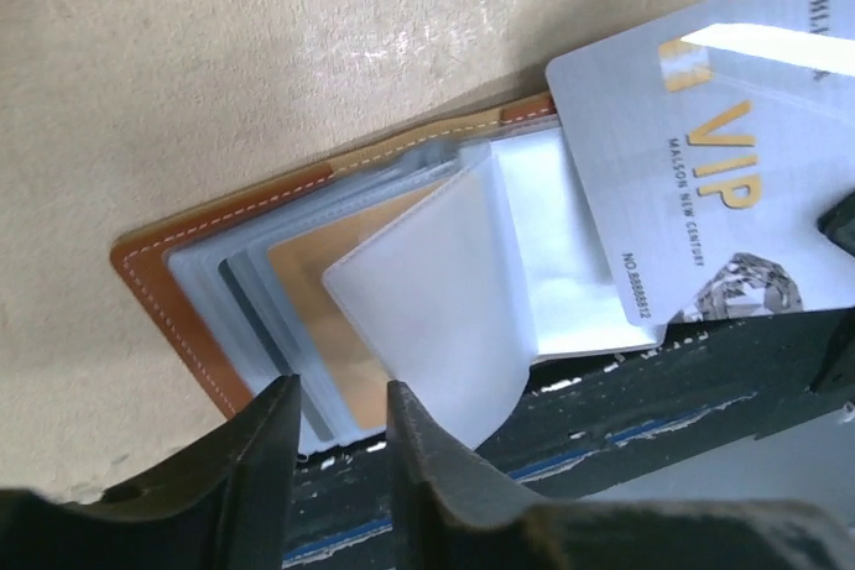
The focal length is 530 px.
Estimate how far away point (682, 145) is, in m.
0.122
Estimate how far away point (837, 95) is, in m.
0.104
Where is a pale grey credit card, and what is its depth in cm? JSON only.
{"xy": [710, 99], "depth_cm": 11.4}
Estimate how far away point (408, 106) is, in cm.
12.8
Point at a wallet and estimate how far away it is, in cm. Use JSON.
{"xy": [403, 265], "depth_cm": 13.7}
